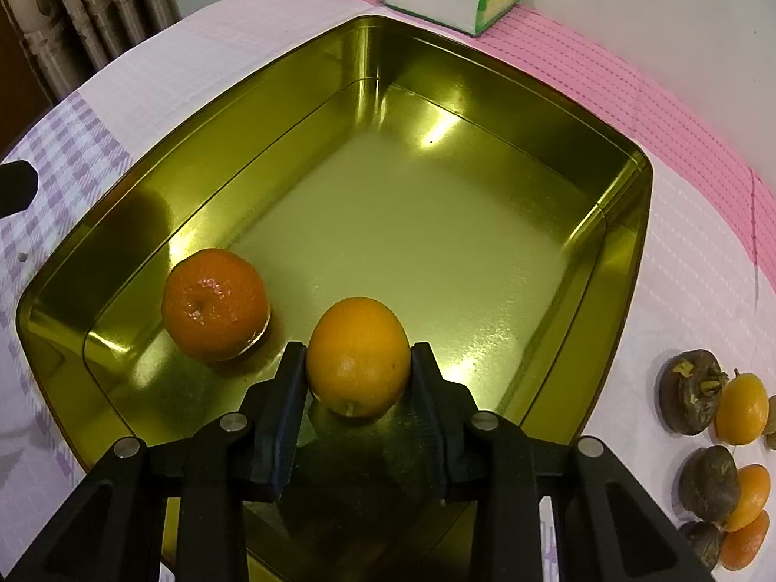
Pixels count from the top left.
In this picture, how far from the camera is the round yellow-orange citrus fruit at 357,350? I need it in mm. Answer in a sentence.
Measured from the camera, the round yellow-orange citrus fruit at 357,350 is 103 millimetres away.
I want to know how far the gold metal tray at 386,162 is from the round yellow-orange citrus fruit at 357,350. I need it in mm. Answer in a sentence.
The 3D distance between the gold metal tray at 386,162 and the round yellow-orange citrus fruit at 357,350 comes to 110 millimetres.
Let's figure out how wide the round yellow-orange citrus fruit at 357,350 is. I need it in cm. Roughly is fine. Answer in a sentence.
A gripper closing on the round yellow-orange citrus fruit at 357,350 needs an opening of about 3 centimetres.
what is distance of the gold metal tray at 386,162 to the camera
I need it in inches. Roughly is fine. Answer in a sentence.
In this image, the depth of the gold metal tray at 386,162 is roughly 7 inches.
